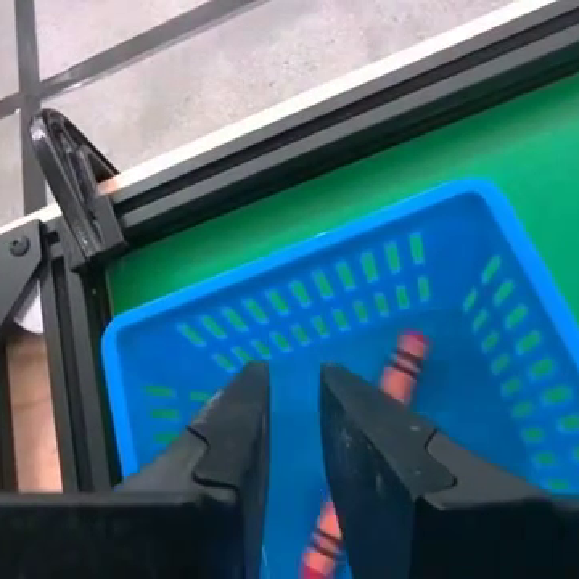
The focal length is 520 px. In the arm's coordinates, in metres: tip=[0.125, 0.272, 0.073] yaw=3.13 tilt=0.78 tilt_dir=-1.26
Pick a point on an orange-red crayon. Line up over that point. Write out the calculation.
Orange-red crayon: at (398, 380)
Spot straight below the gripper: (347, 430)
Gap right in the image ≈ 0.019 m
Gap up in the image ≈ 0.013 m
Image right, in the arm's axes = (cos(yaw), sin(yaw)) = (cos(3.13), sin(3.13)) = (-1.000, 0.012)
Image up, in the arm's axes = (-sin(yaw), cos(yaw)) = (-0.012, -1.000)
Move = gap right × image right + gap up × image up = 0.019 × (-1.000, 0.012) + 0.013 × (-0.012, -1.000) = (-0.019, -0.013) m
Goal = tip + move = (0.125, 0.272) + (-0.019, -0.013) = (0.106, 0.259) m
Length of the move = √((-0.019)² + (-0.013)²) = 0.023 m
Lined up before the move (within 0.02 m)? 0.023 ≥ 0.02, so no
